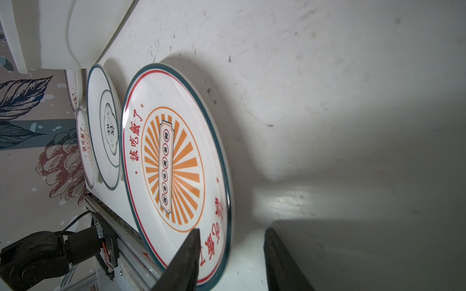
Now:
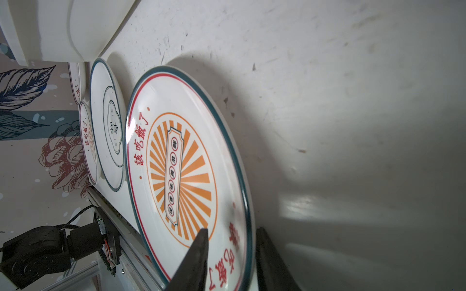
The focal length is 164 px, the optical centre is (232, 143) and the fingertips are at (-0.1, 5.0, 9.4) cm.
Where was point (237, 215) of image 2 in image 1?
[220, 190]
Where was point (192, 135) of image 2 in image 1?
[181, 125]
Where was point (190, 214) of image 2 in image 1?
[182, 198]
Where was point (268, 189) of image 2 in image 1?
[247, 162]
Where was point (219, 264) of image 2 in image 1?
[208, 240]
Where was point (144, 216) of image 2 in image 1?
[140, 209]
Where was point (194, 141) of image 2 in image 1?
[182, 129]
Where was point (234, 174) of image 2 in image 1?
[216, 155]
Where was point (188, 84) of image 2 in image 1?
[176, 77]
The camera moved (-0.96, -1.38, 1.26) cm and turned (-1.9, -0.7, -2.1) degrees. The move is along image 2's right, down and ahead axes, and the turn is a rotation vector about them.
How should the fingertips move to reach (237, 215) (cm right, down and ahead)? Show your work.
Match in image 1: (220, 190)
Lens distortion: small
Without the rotation = (220, 190) rotated by (1.9, 0.7, 2.1) degrees = (221, 184)
Disparity in y = 184 − 215 = -31 px
Pixels from centre = 184 − 143 = 41 px
Depth = (focal length × move down − pixels from centre × move ahead) / disparity = (164 × (-1.38) − 41 × 1.26) / (-31) = (-226.32 − 51.66) / (-31) = -277.98 / (-31) = 9.0 cm
Right of the camera ≈ 0.3 cm
Down from the camera ≈ 3.7 cm
Offset = (right, down, depth) − fingertips = (0.3, 3.7, 9.0) − (-0.1, 5.0, 9.4) = (0.4, -1.3, -0.4) cm
Between the fingers? maybe
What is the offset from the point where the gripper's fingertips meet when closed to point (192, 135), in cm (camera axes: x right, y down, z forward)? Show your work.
Match in image 1: (181, 125)
Lens distortion: small
Without the rotation = (181, 125) rotated by (1.9, 0.7, 2.1) degrees = (184, 118)
Disparity in y = 118 − 135 = -17 px
Pixels from centre = 118 − 143 = -25 px
Depth = (focal length × move down − pixels from centre × move ahead) / disparity = (164 × (-1.38) − (-25) × 1.26) / (-17) = (-226.32 − (-31.5)) / (-17) = -194.82 / (-17) = 11.5 cm
Right of the camera = (x − centre x) × depth / focal length = (192 − 232) × 11.5 / 164 = -2.8 cm
Down from the camera = (y − centre y) × depth / focal length = (135 − 143) × 11.5 / 164 = -0.6 cm
Offset = (right, down, depth) − fingertips = (-2.8, -0.6, 11.5) − (-0.1, 5.0, 9.4) = (-2.7, -5.6, 2.1) cm
Between the fingers? no
